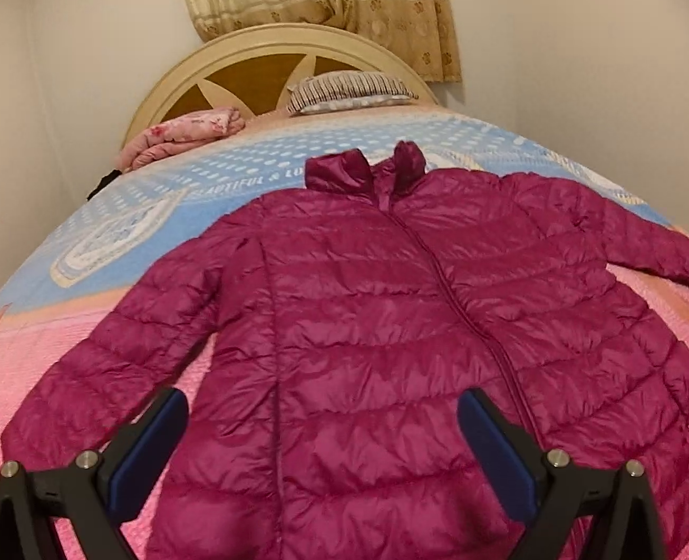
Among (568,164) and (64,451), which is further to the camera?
(568,164)

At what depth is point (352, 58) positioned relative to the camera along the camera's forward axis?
1473 mm

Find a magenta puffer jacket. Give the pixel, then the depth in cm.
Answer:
(414, 338), 22.8 cm

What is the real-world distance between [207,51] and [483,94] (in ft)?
5.41

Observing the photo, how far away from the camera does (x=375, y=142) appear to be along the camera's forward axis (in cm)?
79.1

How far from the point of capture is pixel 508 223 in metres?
0.35

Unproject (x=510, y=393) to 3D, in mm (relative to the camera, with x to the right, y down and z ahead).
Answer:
(110, 72, 182)

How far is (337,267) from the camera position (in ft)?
0.95

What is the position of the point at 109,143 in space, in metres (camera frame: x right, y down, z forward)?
(-1.443, -0.891, 1.505)

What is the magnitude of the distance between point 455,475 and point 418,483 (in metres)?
0.02

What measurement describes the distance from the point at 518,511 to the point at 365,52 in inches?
75.68

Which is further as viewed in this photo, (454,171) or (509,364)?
(454,171)

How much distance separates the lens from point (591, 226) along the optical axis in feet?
1.13

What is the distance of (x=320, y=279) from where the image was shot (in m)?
0.27

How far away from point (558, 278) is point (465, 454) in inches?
8.24

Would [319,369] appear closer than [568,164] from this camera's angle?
Yes

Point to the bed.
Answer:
(13, 412)

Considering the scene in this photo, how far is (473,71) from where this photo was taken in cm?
159.6

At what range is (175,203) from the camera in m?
0.60
